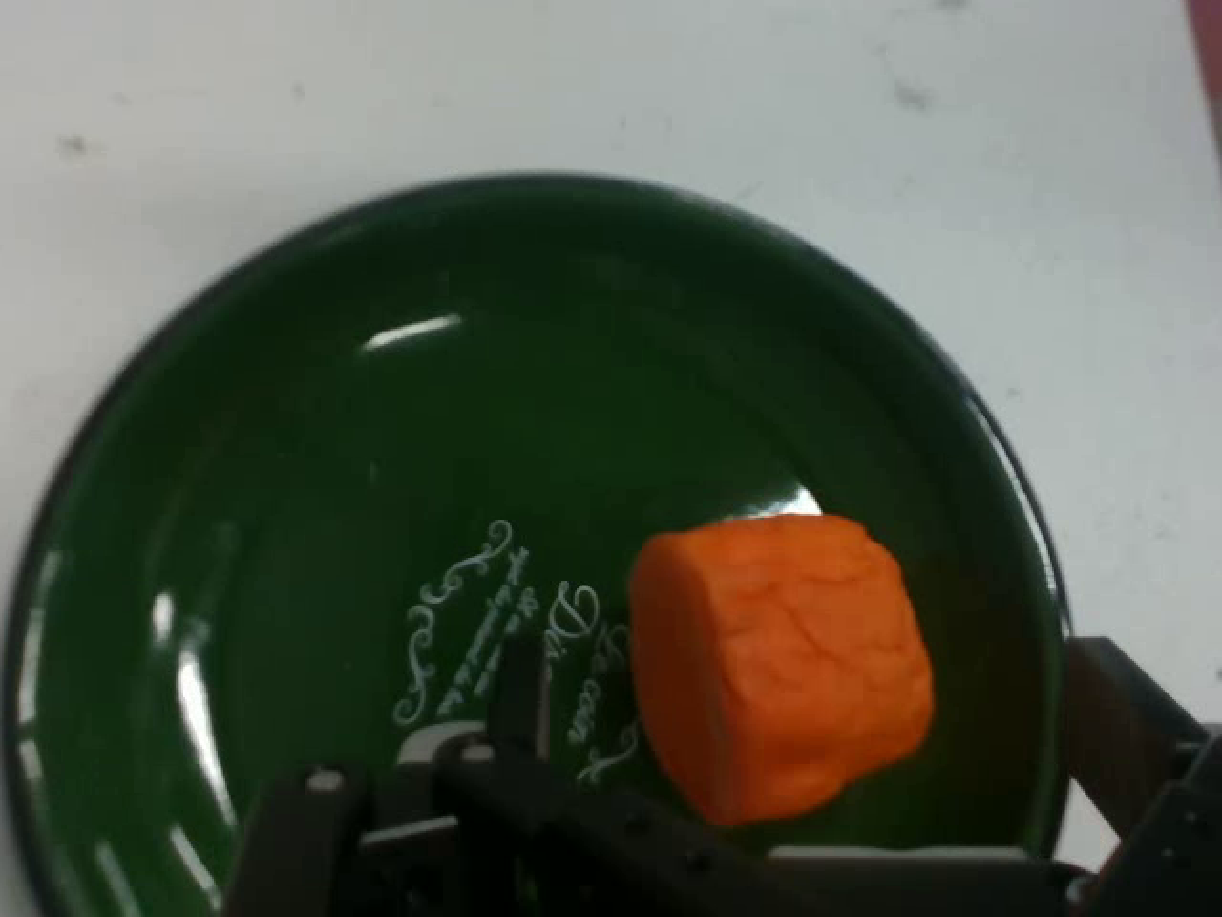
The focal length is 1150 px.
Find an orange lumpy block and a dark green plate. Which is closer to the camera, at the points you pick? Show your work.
Orange lumpy block: at (783, 660), depth ≈ 21.9 cm
Dark green plate: at (365, 480), depth ≈ 28.1 cm
Compare the depths: 21.9 < 28.1
Answer: orange lumpy block
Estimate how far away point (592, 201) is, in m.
0.288
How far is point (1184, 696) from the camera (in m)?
0.282
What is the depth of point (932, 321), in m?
0.318
